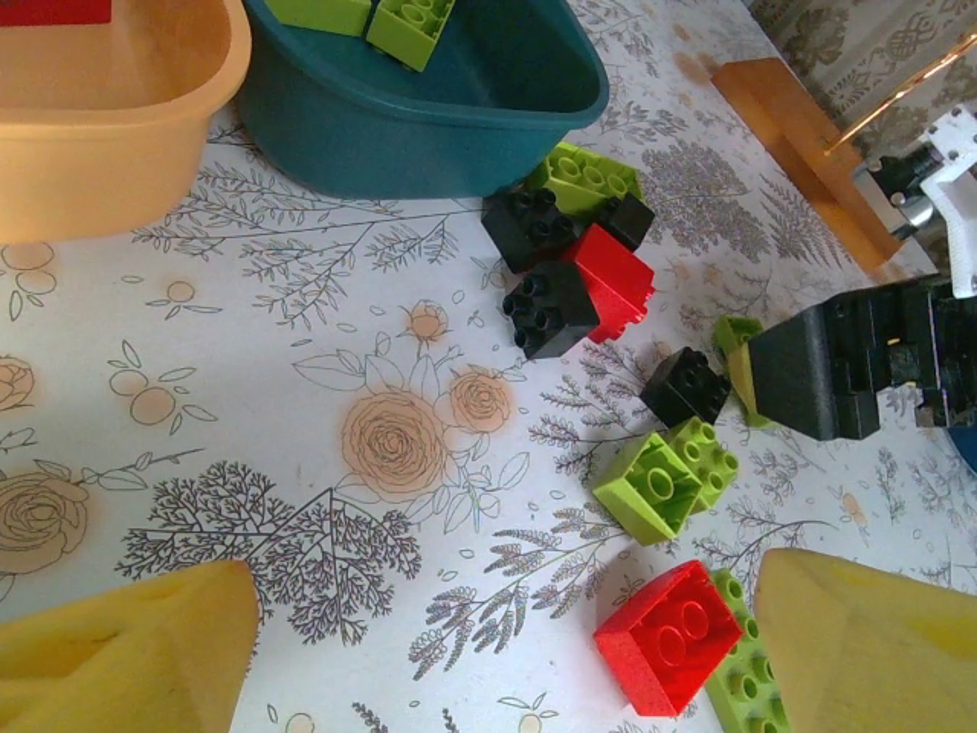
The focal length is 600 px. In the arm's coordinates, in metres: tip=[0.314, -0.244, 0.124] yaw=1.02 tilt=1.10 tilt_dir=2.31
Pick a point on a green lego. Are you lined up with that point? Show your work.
Green lego: pixel (744, 691)
Going straight down, the gripper lands at: (330, 662)
Error right in the picture ≈ 0.158 m
Error up in the picture ≈ -0.003 m
Picture right, in the arm's axes = (cos(yaw), sin(yaw)) = (cos(1.02), sin(1.02)) = (0.523, 0.852)
Picture up, in the arm's axes = (-sin(yaw), cos(yaw)) = (-0.852, 0.523)
Move = error right · picture right + error up · picture up = 0.158 · (0.523, 0.852) + (-0.003) · (-0.852, 0.523) = (0.085, 0.133) m
Target = tip + move = (0.314, -0.244) + (0.085, 0.133) = (0.399, -0.111) m
Distance to move = √(0.085² + 0.133²) = 0.158 m
Lined up (within 0.02 m)? 0.158 ≥ 0.02, so no
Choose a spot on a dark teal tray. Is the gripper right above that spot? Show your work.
Dark teal tray: pixel (357, 125)
Going straight down, the gripper lands at: (330, 662)
Error right in the picture ≈ -0.028 m (measured in the arm's xy plane; from this camera angle, the point appears right of the landing spot)
Error up in the picture ≈ 0.161 m
Picture right, in the arm's axes = (cos(yaw), sin(yaw)) = (cos(1.02), sin(1.02)) = (0.523, 0.852)
Picture up, in the arm's axes = (-sin(yaw), cos(yaw)) = (-0.852, 0.523)
Move = error right · picture right + error up · picture up = -0.028 · (0.523, 0.852) + 0.161 · (-0.852, 0.523) = (-0.152, 0.060) m
Target = tip + move = (0.314, -0.244) + (-0.152, 0.060) = (0.162, -0.184) m
Distance to move = √((-0.152)² + 0.060²) = 0.163 m
Lined up (within 0.02 m)? 0.163 ≥ 0.02, so no
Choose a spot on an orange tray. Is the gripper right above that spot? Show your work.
Orange tray: pixel (103, 151)
Going straight down, the gripper lands at: (330, 662)
Error right in the picture ≈ -0.089 m
Error up in the picture ≈ 0.107 m
Picture right, in the arm's axes = (cos(yaw), sin(yaw)) = (cos(1.02), sin(1.02)) = (0.523, 0.852)
Picture up, in the arm's axes = (-sin(yaw), cos(yaw)) = (-0.852, 0.523)
Move = error right · picture right + error up · picture up = -0.089 · (0.523, 0.852) + 0.107 · (-0.852, 0.523) = (-0.138, -0.020) m
Target = tip + move = (0.314, -0.244) + (-0.138, -0.020) = (0.176, -0.264) m
Distance to move = √((-0.138)² + (-0.020)²) = 0.139 m
Lined up (within 0.02 m)? 0.139 ≥ 0.02, so no
